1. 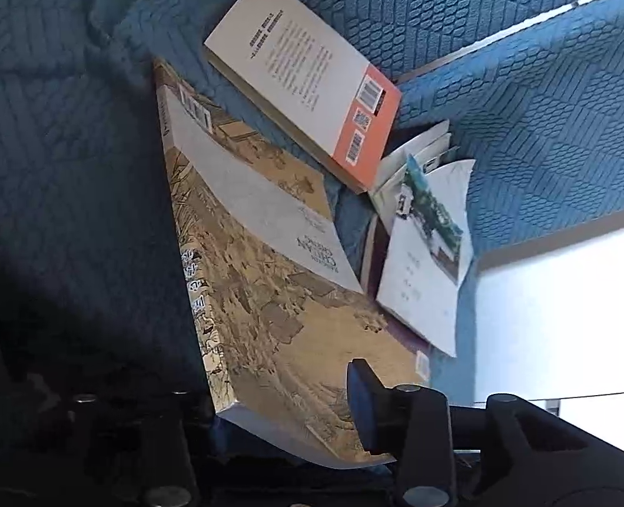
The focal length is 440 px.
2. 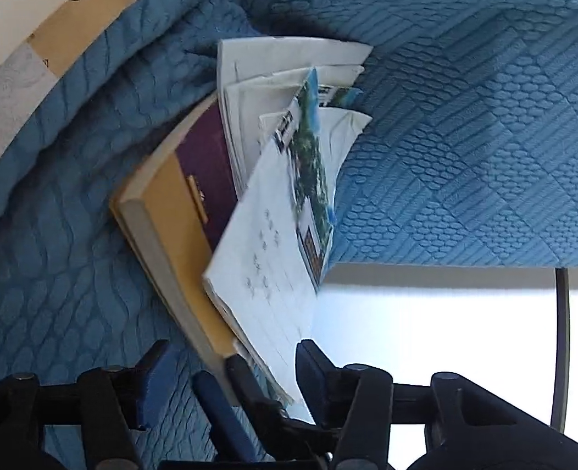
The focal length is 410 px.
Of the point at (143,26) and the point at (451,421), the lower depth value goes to the point at (451,421).
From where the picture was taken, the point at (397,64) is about 12.0 in away.
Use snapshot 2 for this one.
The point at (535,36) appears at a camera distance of 9.4 in.
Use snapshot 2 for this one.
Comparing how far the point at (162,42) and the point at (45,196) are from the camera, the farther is the point at (162,42).
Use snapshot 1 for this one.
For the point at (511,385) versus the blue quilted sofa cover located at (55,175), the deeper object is the point at (511,385).
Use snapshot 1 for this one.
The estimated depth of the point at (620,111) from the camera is 16.7 in.
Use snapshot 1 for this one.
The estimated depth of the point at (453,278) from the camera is 22.0 in.
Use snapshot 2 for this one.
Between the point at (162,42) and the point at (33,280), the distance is 5.2 in.
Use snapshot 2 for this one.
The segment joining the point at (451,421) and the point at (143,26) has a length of 7.6 in.
